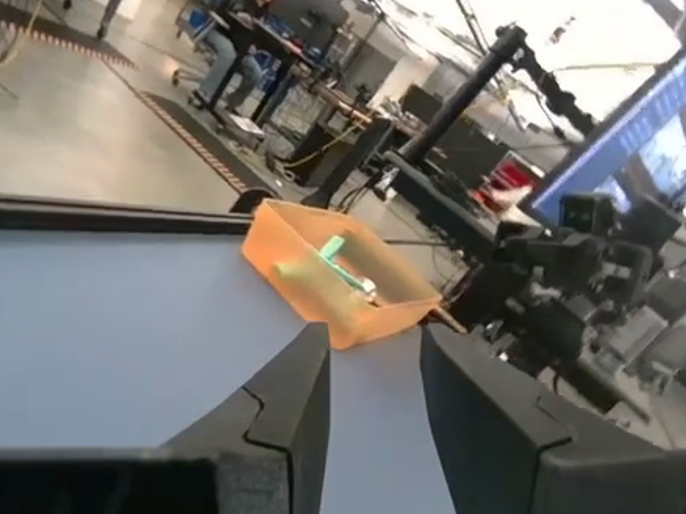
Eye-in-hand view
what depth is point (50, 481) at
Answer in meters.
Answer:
Roughly 0.03 m.
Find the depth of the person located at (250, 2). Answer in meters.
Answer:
The camera is 4.33 m from the person located at (250, 2).
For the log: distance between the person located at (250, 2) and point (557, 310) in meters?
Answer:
My estimate is 4.41 m.
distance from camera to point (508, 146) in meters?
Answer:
That's 3.57 m.
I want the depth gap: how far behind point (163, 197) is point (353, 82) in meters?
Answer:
2.18 m more distance.
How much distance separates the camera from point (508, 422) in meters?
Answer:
Roughly 0.07 m from the viewpoint.
